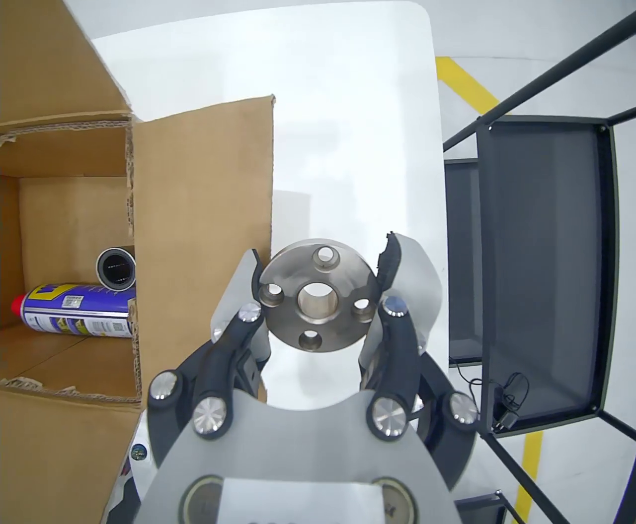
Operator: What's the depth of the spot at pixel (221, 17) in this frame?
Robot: Depth: 311 mm.
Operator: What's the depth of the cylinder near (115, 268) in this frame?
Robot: Depth: 276 mm.
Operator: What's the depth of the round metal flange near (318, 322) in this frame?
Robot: Depth: 117 mm.
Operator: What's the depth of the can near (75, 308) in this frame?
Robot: Depth: 278 mm.
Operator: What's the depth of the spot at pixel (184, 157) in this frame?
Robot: Depth: 157 mm.
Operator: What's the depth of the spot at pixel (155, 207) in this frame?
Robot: Depth: 171 mm.
